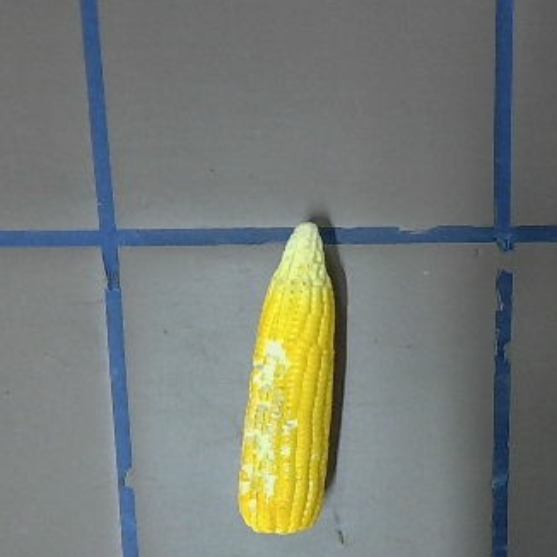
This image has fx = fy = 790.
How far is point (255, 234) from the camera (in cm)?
47.4
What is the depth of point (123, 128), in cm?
46.3
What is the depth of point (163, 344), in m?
0.488
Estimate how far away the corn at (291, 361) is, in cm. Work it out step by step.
Physical size ≈ 18.4 cm
Edge pixels: (278, 532), (302, 225)
Size in the image = sqrt((302 - 278)^2 + (532 - 225)^2) = 308 px
Depth = focal length * physical size / size in the image = 790 * 18.4 / 308 = 47.2 cm
